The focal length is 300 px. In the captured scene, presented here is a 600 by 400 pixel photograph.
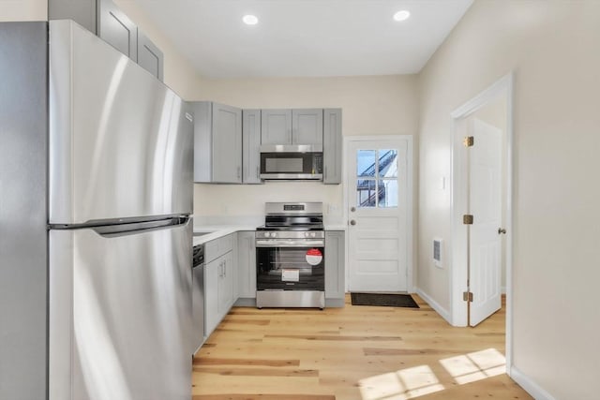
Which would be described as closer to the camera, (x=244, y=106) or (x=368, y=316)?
(x=368, y=316)

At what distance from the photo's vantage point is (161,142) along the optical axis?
4.10ft

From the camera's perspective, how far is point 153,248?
1203mm

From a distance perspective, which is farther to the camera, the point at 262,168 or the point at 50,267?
the point at 262,168

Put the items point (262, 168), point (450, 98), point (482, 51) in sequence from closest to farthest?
point (482, 51) → point (450, 98) → point (262, 168)

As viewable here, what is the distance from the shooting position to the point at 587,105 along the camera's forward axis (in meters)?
1.46

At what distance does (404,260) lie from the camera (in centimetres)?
395

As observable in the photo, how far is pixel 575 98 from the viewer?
5.01 ft

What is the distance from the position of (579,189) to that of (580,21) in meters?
0.84

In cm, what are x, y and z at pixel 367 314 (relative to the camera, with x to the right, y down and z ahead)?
(74, 124, 323)

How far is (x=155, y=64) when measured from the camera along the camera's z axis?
76.0 inches

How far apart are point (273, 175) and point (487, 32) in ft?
8.08

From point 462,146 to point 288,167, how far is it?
189cm

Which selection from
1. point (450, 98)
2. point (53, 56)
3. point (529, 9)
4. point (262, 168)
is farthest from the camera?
point (262, 168)

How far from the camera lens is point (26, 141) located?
843 millimetres

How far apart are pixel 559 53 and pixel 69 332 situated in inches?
98.6

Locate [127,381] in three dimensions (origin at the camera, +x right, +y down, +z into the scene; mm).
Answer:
(-615, 647, 1058)

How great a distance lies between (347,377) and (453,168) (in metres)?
2.11

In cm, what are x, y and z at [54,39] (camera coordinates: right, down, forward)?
(-70, -45, 84)

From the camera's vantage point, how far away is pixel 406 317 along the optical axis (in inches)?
124

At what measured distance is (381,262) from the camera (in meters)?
3.97

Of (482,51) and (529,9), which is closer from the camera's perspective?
(529,9)

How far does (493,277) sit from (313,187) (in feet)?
7.45
